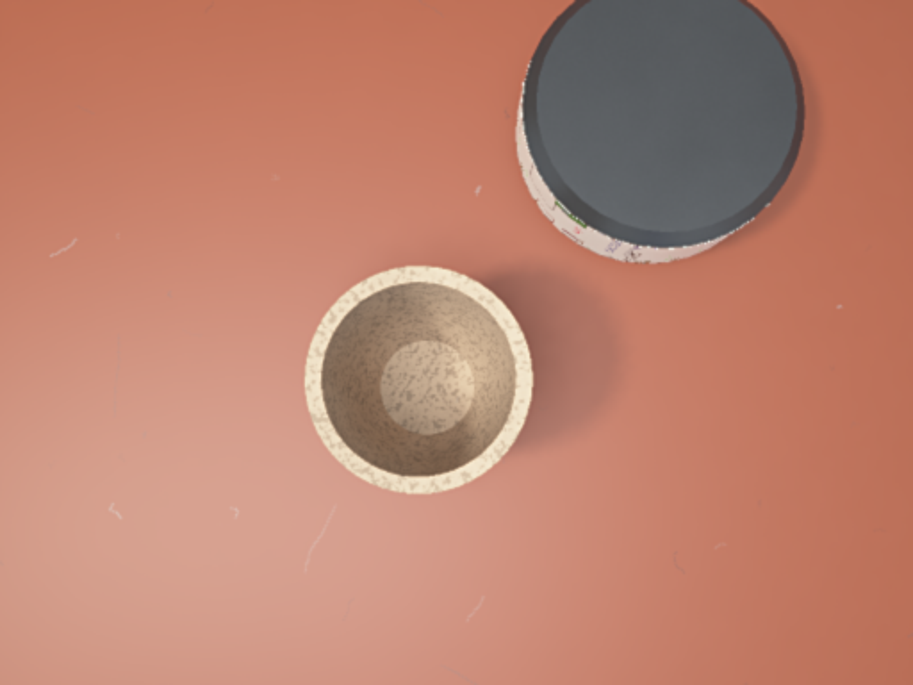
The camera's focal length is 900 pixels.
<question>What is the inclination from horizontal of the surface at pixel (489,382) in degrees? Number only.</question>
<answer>75</answer>
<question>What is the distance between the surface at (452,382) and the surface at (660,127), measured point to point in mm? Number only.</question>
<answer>102</answer>
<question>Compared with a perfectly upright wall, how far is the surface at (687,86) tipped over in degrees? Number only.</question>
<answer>90</answer>
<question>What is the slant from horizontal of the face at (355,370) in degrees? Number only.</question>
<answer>78</answer>
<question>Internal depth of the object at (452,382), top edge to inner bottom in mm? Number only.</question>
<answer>64</answer>
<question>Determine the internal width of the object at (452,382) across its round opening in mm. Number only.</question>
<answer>50</answer>
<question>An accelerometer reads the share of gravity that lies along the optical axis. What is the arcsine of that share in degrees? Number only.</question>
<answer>85</answer>
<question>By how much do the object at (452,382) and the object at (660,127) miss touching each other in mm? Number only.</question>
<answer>40</answer>
